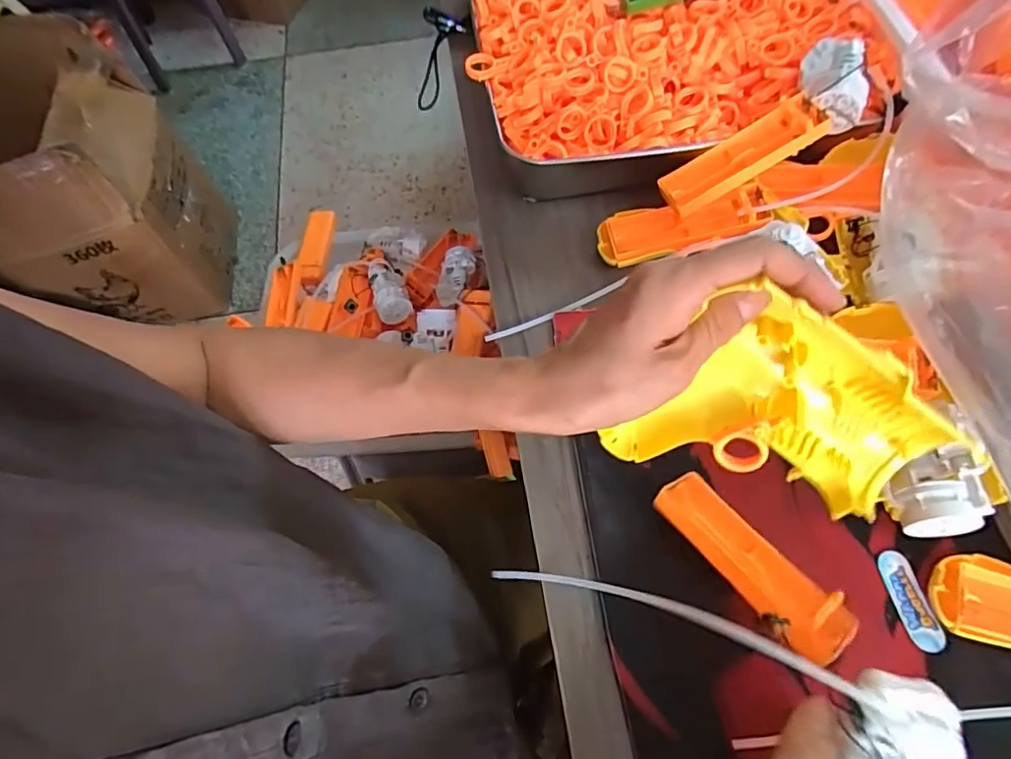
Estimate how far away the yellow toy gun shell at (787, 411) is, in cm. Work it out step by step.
Edges: (624, 461), (802, 299)
Physical size ≈ 11.5 cm
Size in pixels = √((802 − 624)² + (461 − 299)²) = 241 px
Focal length ≈ 570 px
Distance = focal length × physical size ÷ size in pixels = 570 × 11.5 ÷ 241 = 27.2 cm
